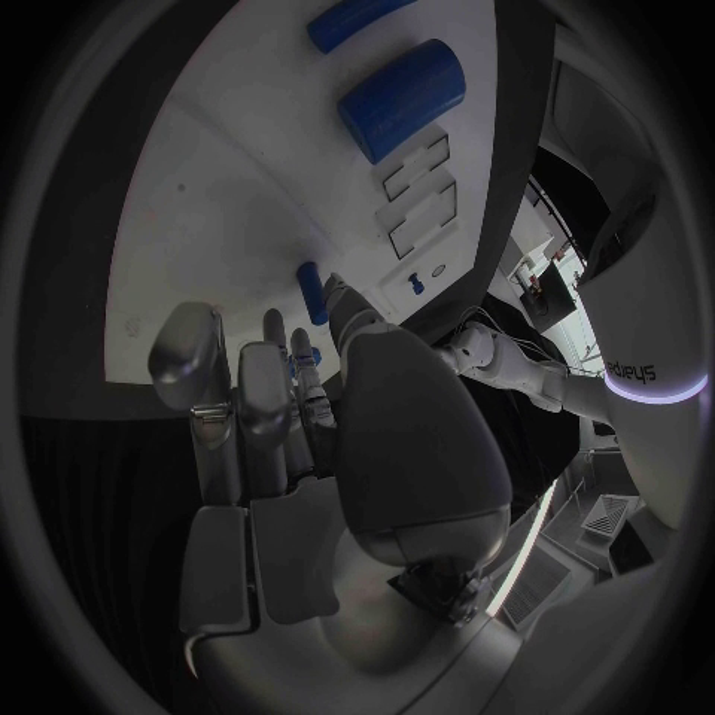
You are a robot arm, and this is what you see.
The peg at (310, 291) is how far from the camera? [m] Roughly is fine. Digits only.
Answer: 0.13
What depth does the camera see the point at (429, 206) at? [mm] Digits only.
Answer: 136
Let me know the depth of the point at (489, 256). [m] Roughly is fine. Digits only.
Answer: 0.32
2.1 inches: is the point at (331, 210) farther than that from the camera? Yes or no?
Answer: Yes.
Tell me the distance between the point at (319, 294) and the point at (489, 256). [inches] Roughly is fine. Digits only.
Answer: 15
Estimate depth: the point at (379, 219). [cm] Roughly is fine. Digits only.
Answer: 15
